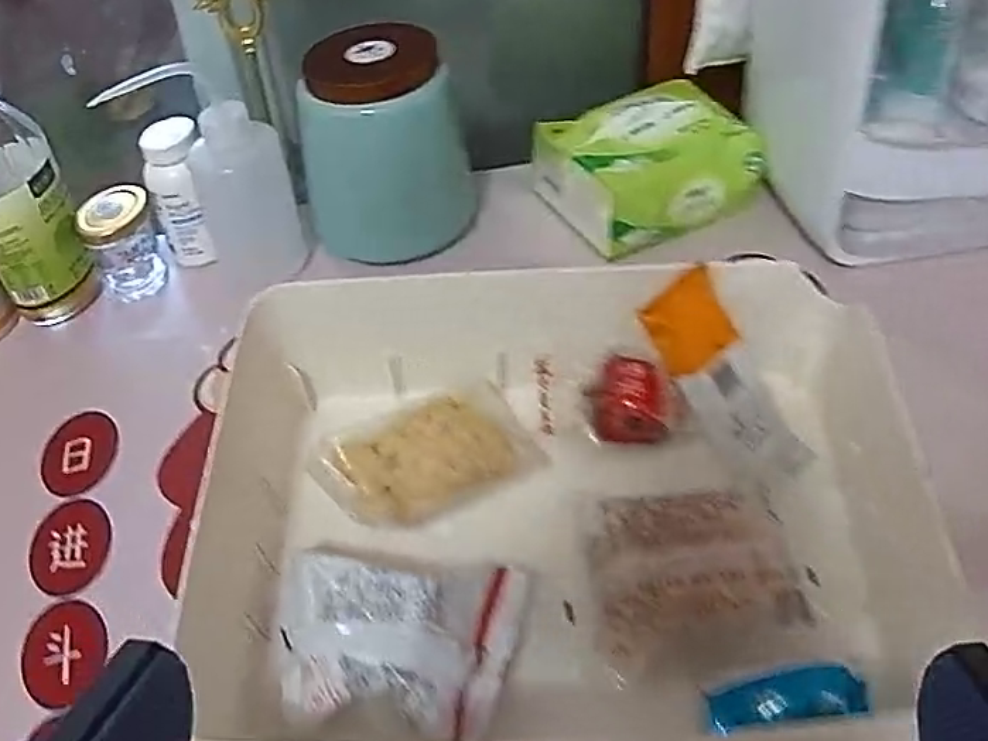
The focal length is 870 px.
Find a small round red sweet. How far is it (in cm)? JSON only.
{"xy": [631, 396], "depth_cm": 44.6}
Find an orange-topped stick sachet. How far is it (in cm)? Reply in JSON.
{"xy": [710, 361], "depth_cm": 42.0}
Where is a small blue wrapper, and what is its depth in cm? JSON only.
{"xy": [783, 696], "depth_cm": 35.4}
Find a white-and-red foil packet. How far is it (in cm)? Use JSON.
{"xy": [395, 632], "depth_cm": 35.1}
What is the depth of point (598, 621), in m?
0.376
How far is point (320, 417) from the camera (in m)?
0.486
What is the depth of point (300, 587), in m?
0.380
